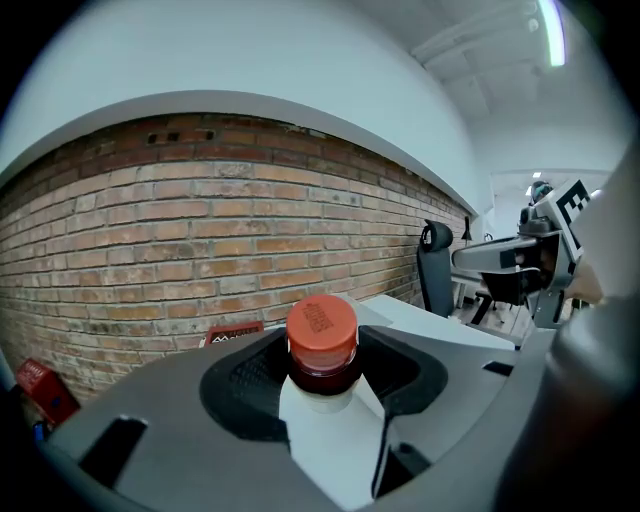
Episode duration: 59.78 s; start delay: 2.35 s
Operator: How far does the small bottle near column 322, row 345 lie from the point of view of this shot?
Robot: ~7 cm
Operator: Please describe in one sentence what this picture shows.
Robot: A wide-angle view from a gripper shows a bottle with an orange-red cap held close to the camera, with a brick wall, a white table, an office chair and robotic equipment in the background.
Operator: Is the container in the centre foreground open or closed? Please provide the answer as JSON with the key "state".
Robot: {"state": "closed"}
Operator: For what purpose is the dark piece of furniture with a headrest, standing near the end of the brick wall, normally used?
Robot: Sitting
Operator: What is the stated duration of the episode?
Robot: 59.78 s
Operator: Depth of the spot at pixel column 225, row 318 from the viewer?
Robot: ~39 cm
